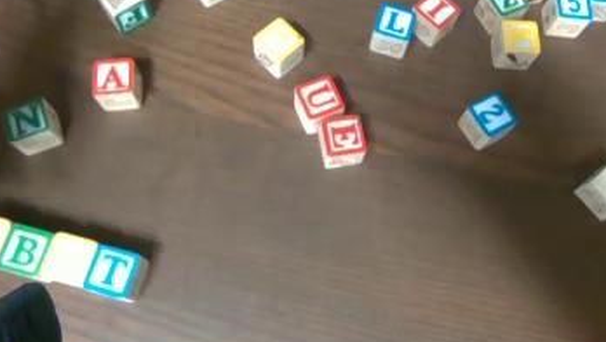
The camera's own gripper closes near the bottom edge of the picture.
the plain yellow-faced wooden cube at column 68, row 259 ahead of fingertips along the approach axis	22.7 centimeters
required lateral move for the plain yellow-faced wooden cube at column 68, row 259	left
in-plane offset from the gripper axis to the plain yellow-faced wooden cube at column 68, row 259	17.4 centimeters left and 16.9 centimeters down
